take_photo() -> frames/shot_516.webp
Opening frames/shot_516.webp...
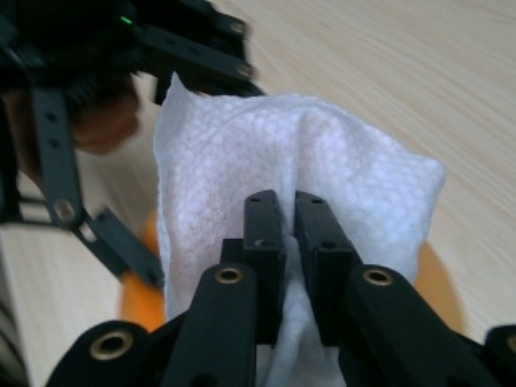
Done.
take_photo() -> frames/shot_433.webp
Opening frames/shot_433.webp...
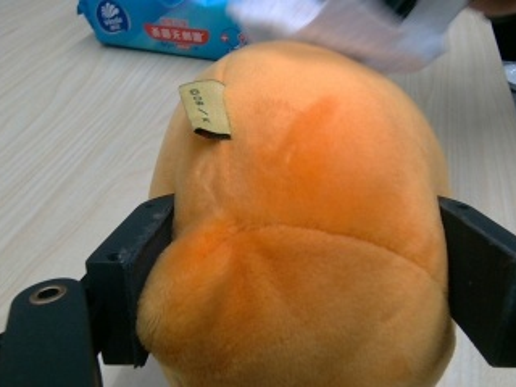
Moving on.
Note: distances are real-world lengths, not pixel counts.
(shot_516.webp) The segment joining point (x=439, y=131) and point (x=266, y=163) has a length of 8 inches.
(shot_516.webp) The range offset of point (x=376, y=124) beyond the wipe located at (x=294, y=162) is 7 inches.
